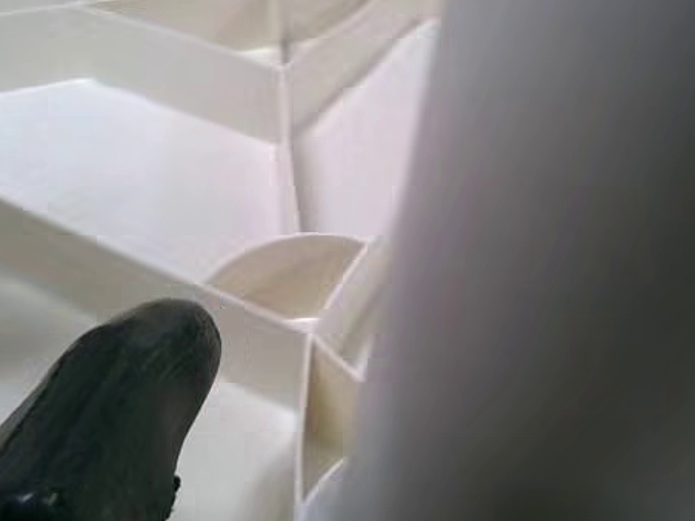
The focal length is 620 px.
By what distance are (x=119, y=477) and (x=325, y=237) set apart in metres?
0.114

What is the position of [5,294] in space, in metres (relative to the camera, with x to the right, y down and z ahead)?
(-0.091, 0.009, 0.165)

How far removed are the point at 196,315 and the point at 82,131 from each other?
0.154 metres

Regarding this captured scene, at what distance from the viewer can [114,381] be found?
0.223 ft

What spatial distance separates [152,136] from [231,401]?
0.420 feet

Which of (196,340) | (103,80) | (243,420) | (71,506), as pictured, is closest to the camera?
(71,506)

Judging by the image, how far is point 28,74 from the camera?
0.241 m

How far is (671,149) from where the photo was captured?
6.7cm

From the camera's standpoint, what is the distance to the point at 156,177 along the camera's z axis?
21.0cm

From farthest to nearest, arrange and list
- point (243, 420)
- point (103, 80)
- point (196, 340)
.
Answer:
point (103, 80) → point (243, 420) → point (196, 340)

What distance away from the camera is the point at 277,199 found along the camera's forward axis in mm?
210

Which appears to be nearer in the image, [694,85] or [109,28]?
[694,85]

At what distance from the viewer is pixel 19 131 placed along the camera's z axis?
21.8cm

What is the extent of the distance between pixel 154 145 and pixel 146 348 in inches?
6.42

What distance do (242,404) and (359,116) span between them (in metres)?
0.149

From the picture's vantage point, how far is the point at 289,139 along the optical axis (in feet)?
0.757

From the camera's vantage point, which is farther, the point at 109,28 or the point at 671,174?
the point at 109,28

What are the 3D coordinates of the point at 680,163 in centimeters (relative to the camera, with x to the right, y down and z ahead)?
(3.6, -1.0, 6.7)

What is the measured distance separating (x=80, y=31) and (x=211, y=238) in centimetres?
12.4

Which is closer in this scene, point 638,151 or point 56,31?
point 638,151

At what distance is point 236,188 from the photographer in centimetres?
21.1

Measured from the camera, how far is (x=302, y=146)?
9.10 inches

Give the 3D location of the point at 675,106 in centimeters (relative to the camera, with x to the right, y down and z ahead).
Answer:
(3.5, -1.6, 6.7)
